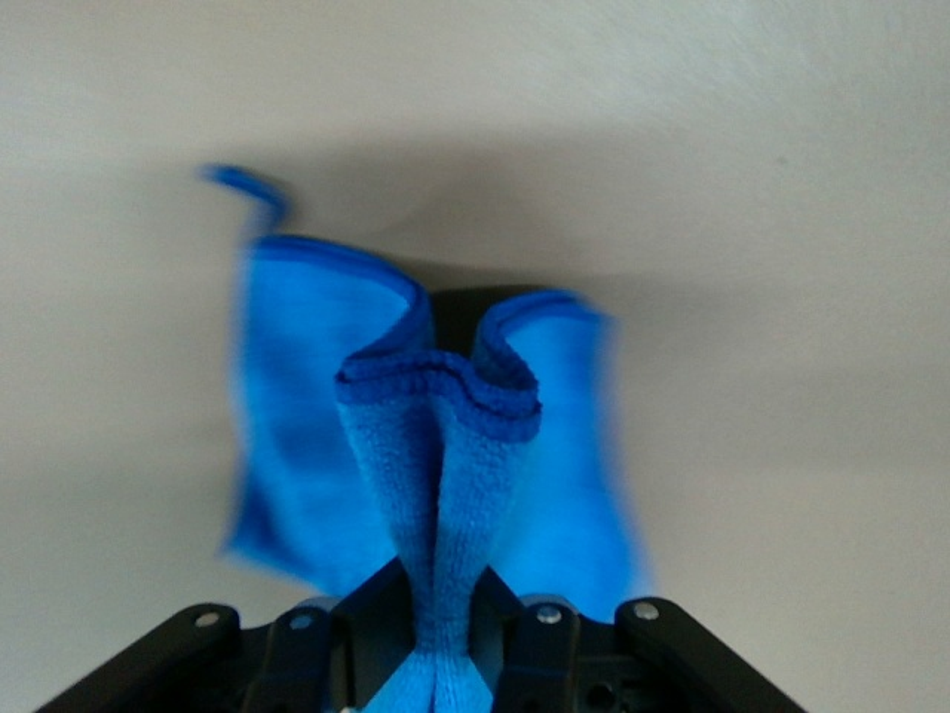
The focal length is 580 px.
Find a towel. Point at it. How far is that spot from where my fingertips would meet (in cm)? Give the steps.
Where the fingertips would meet: at (440, 568), depth ≈ 16.4 cm
Towel: at (391, 444), depth ≈ 13.1 cm
Forward = object depth − fingertip depth = 13.1 − 16.4 = -3.3 cm
Right of the fingertips ≈ -0.9 cm
Down from the fingertips ≈ -4.0 cm
Straight-line distance = √(forward² + right² + down²) = √((-3.3)² + (-0.9)² + (-4.0)²) = 5.3 cm
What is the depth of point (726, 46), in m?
0.166
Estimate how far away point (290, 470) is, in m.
0.207
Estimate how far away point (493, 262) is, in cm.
19.8
